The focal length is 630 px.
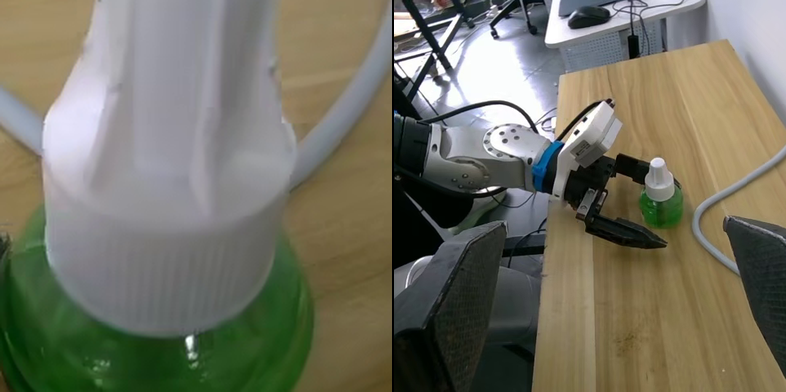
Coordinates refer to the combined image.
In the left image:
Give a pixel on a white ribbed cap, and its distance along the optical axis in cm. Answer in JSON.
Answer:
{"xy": [168, 120], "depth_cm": 5.7}

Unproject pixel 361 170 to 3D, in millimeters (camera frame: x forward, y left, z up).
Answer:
(152, -39, 6)

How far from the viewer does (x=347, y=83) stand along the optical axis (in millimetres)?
173

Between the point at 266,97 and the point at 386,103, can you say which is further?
the point at 386,103

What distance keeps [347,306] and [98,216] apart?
0.234 ft

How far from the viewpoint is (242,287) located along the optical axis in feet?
0.227

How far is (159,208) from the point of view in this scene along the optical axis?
0.061 meters

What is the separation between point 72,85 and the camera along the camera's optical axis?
0.207 ft

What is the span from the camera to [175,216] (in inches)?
2.41

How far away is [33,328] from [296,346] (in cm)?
3.4

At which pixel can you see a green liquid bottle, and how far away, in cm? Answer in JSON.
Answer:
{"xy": [152, 361], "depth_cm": 7.6}

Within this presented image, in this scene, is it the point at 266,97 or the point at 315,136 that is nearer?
the point at 266,97

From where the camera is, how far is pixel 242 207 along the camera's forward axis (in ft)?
0.200

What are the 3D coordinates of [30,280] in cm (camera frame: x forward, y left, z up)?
(7.6, 2.0, -1.0)

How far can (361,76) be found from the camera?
0.169m

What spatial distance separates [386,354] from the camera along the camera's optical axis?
4.51 inches

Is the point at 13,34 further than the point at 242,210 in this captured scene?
Yes
